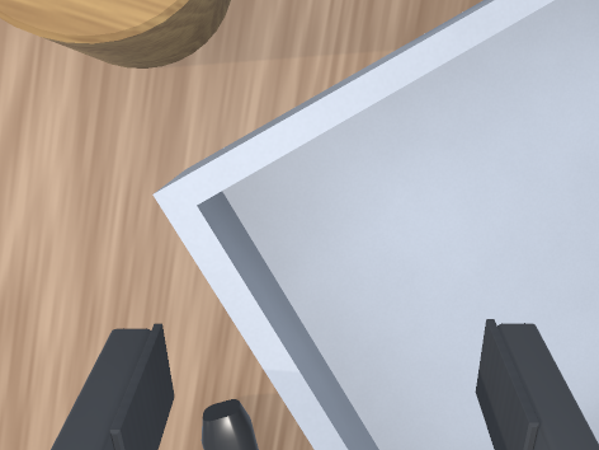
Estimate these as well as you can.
tool-frame move to the bin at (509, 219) (mm; use signs: + is left and up and forward) ... (-54, 5, 50)
end effector lateral offset to the plug (mm; use signs: + is left) ... 25
the plug depth (mm) ... 148
